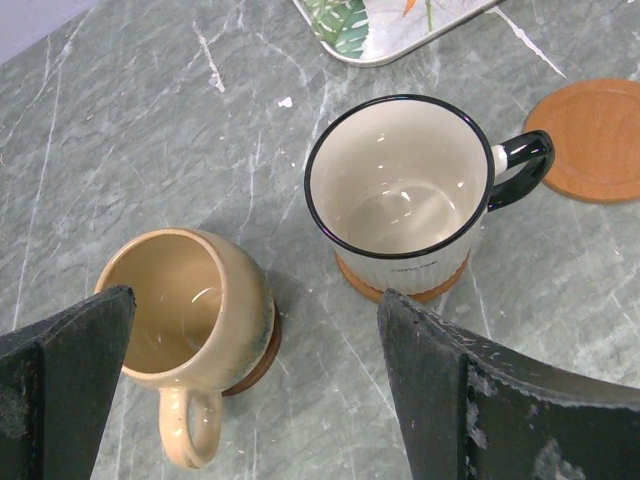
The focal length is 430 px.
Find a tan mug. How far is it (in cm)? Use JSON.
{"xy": [183, 300], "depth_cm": 31.1}
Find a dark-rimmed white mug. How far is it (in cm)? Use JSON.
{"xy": [397, 190], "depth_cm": 27.2}
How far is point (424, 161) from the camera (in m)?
0.245
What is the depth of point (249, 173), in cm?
36.0
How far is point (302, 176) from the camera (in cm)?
34.4
